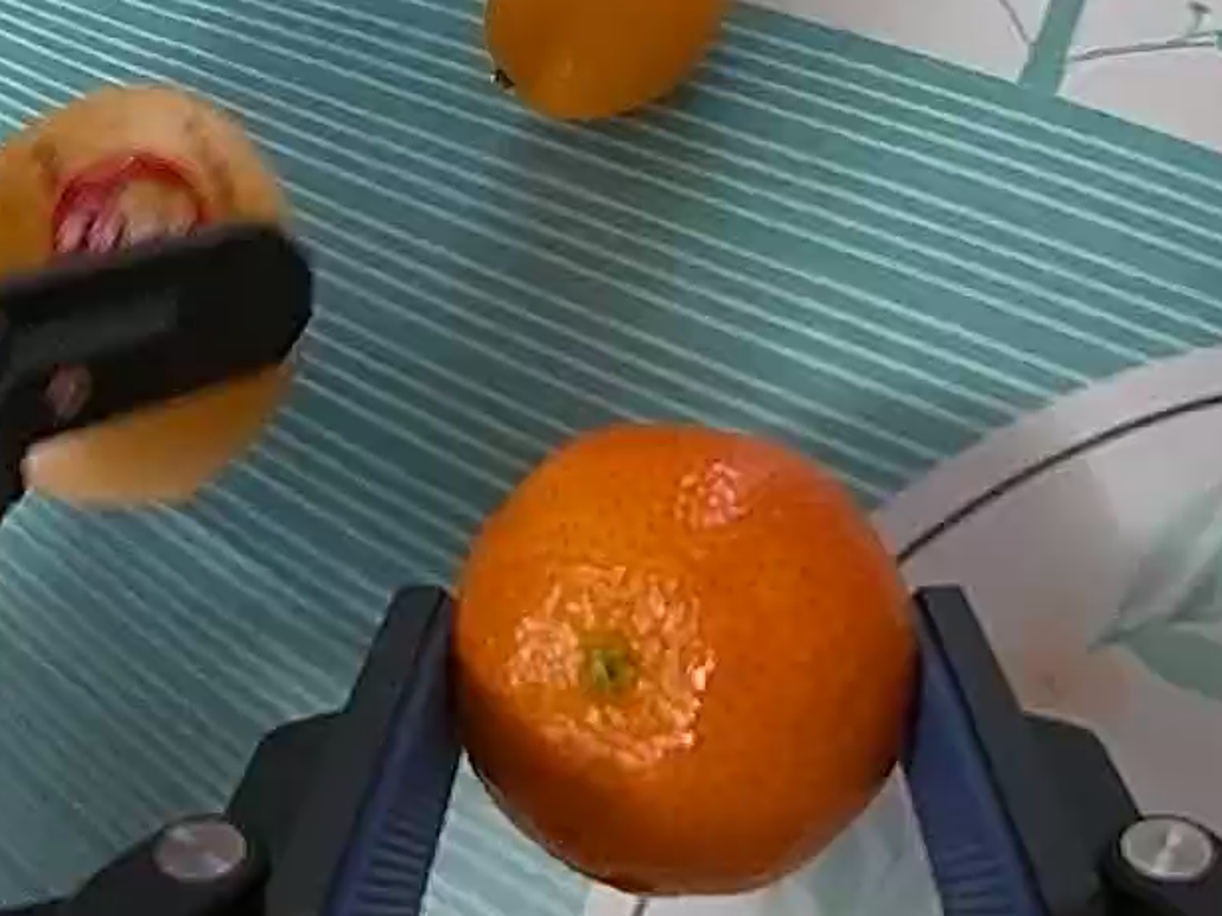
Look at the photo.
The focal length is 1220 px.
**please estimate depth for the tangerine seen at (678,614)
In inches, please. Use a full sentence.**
The camera is separated from the tangerine seen at (678,614) by 3.9 in.

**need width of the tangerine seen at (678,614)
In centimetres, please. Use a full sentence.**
The real-world width of the tangerine seen at (678,614) is close to 4.2 cm.

